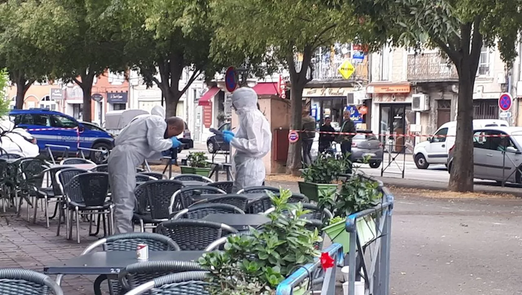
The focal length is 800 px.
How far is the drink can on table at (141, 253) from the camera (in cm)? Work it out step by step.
Endpoints: (142, 243), (142, 260)
True size ≈ 9.7 cm
Size in pixels = 260 − 243 = 17 px
Depth = focal length × true size ÷ size in pixels = 800 × 9.7 ÷ 17 = 456.5 cm
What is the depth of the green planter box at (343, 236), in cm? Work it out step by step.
Endpoints: (330, 240), (375, 222)
True size ≈ 30.9 cm
Size in pixels = √((375 − 330)² + (240 − 222)²) = 48 px
Depth = focal length × true size ÷ size in pixels = 800 × 30.9 ÷ 48 = 515.0 cm
